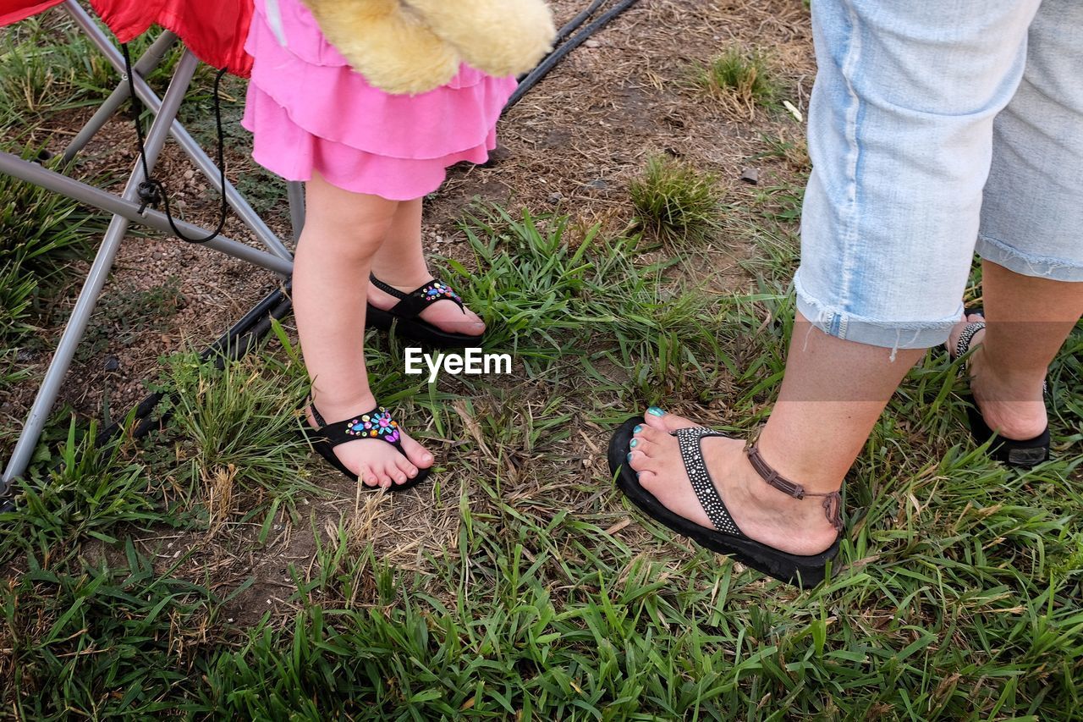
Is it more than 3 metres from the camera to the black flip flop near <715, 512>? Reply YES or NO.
NO
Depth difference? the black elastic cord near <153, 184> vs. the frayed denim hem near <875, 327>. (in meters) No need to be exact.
0.3
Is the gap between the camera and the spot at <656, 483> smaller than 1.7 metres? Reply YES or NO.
YES
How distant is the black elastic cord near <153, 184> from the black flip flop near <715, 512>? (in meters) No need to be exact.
0.7
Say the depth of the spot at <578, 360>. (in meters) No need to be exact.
1.5
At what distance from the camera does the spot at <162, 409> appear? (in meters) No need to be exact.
1.4
